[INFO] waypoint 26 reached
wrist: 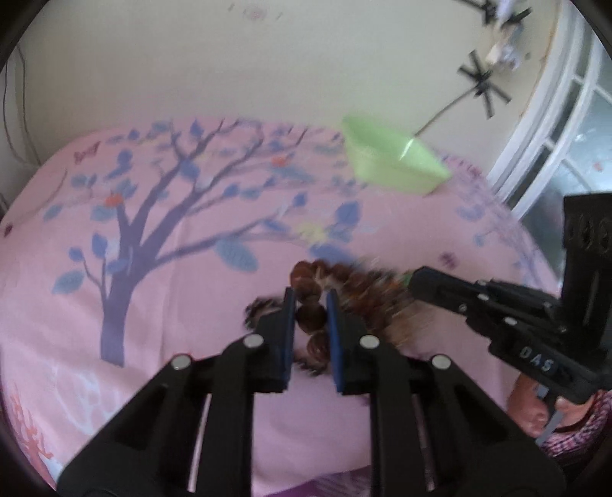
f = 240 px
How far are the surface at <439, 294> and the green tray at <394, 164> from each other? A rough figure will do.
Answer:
As the crow flies, the surface at <439, 294> to the green tray at <394, 164> is 216 mm.
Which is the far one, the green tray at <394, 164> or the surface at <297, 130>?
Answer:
Comparing the green tray at <394, 164> with the surface at <297, 130>, the object at greater depth is the surface at <297, 130>.
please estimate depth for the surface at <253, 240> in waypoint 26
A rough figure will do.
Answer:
The camera is separated from the surface at <253, 240> in waypoint 26 by 211 mm.
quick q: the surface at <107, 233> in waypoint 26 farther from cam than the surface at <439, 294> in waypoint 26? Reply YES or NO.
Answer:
YES
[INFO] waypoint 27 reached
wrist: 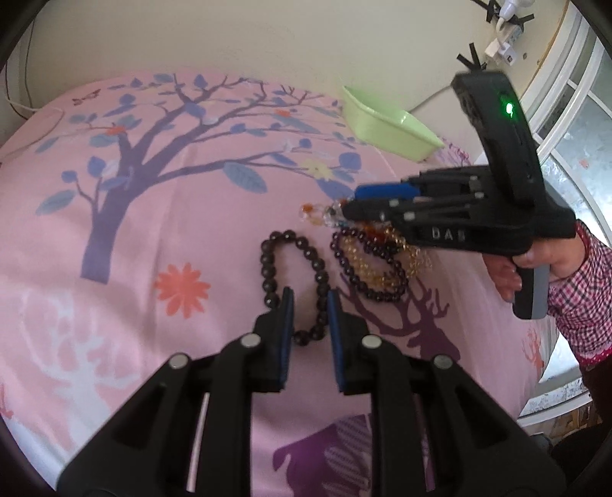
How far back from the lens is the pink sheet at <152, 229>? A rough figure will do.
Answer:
The camera sees the pink sheet at <152, 229> at a depth of 130 mm.
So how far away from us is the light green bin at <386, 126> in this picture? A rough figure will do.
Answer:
The camera sees the light green bin at <386, 126> at a depth of 294 mm.
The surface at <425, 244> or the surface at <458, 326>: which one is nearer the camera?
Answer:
Looking at the surface at <425, 244> and the surface at <458, 326>, what sits nearer the lens is the surface at <425, 244>.
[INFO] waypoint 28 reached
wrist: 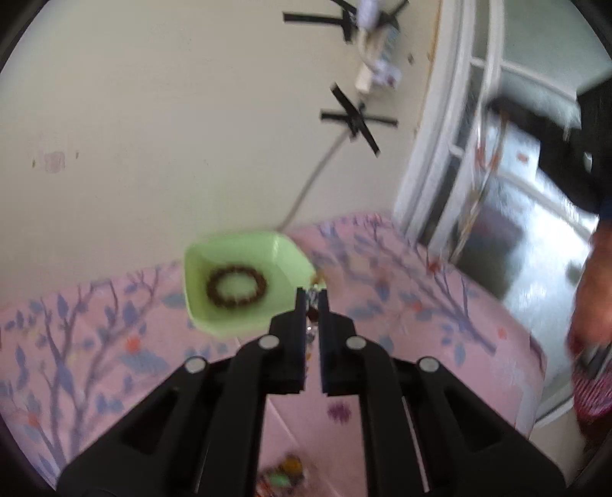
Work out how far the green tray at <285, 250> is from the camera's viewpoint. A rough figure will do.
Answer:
The picture puts the green tray at <285, 250> at a depth of 380 mm.
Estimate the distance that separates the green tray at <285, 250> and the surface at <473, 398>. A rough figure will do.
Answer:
Measured point to point, the green tray at <285, 250> and the surface at <473, 398> are 350 mm apart.
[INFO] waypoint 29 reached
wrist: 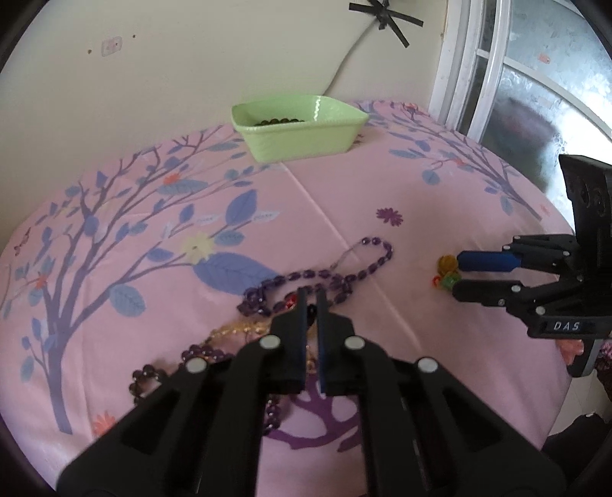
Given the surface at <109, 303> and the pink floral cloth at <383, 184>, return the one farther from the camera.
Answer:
Measured from the camera, the farther of the surface at <109, 303> and the pink floral cloth at <383, 184> is the pink floral cloth at <383, 184>.
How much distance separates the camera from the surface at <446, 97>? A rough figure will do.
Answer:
Seen from the camera, the surface at <446, 97> lies at a depth of 502 mm.
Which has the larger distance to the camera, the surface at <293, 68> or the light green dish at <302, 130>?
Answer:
Comparing how far the surface at <293, 68> and the light green dish at <302, 130> are from the camera, the farther is the surface at <293, 68>.
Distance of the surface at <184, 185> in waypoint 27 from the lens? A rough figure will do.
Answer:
The distance from the camera to the surface at <184, 185> in waypoint 27 is 160 mm.
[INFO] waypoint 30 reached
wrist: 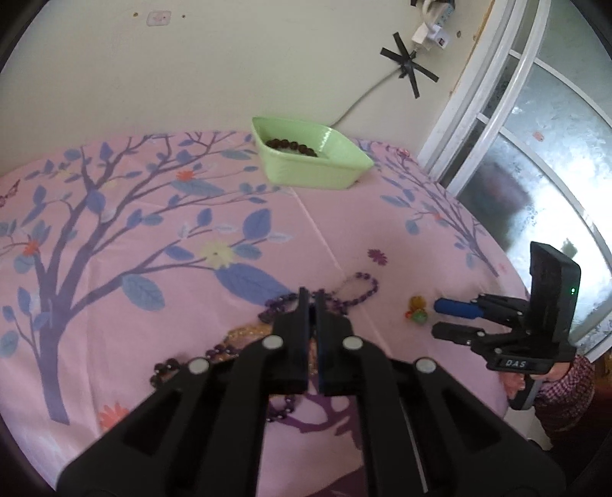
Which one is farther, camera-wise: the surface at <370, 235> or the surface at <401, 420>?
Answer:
Of the surface at <370, 235> and the surface at <401, 420>, the camera is farther from the surface at <370, 235>.
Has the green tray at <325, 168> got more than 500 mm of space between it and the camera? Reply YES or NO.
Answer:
NO
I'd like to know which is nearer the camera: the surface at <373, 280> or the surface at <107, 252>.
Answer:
Comparing how far the surface at <373, 280> and the surface at <107, 252> are from the camera, the nearer is the surface at <107, 252>.
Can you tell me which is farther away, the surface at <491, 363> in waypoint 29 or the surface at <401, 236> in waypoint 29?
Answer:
Between the surface at <491, 363> in waypoint 29 and the surface at <401, 236> in waypoint 29, the more distant from the lens is the surface at <401, 236> in waypoint 29.
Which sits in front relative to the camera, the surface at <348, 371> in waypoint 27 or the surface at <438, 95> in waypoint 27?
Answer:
Between the surface at <348, 371> in waypoint 27 and the surface at <438, 95> in waypoint 27, the lens is nearest to the surface at <348, 371> in waypoint 27.
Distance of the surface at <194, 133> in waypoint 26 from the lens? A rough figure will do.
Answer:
The camera sees the surface at <194, 133> in waypoint 26 at a depth of 332 mm.
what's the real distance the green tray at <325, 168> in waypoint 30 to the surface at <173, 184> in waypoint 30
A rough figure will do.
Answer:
The distance from the green tray at <325, 168> in waypoint 30 to the surface at <173, 184> in waypoint 30 is 195 mm.
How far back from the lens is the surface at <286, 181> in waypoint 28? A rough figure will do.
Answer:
The picture puts the surface at <286, 181> in waypoint 28 at a depth of 396 mm.
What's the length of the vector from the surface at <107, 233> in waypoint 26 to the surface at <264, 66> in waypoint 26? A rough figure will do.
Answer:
The surface at <107, 233> in waypoint 26 and the surface at <264, 66> in waypoint 26 are 337 mm apart.
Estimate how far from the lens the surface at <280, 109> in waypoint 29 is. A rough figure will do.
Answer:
The depth of the surface at <280, 109> in waypoint 29 is 358 mm.
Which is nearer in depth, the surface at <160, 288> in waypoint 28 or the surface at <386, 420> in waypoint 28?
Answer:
Between the surface at <160, 288> in waypoint 28 and the surface at <386, 420> in waypoint 28, the lens is nearest to the surface at <386, 420> in waypoint 28.
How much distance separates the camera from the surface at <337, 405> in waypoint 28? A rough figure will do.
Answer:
The surface at <337, 405> in waypoint 28 lies at roughly 212 mm from the camera.
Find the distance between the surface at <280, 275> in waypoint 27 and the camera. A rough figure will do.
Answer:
The surface at <280, 275> in waypoint 27 sits 144 mm from the camera.
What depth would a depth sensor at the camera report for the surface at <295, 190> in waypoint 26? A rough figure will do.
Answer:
The range from the camera to the surface at <295, 190> in waypoint 26 is 277 mm.
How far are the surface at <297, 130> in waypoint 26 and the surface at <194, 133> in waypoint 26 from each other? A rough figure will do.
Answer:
The segment joining the surface at <297, 130> in waypoint 26 and the surface at <194, 133> in waypoint 26 has a length of 187 mm.
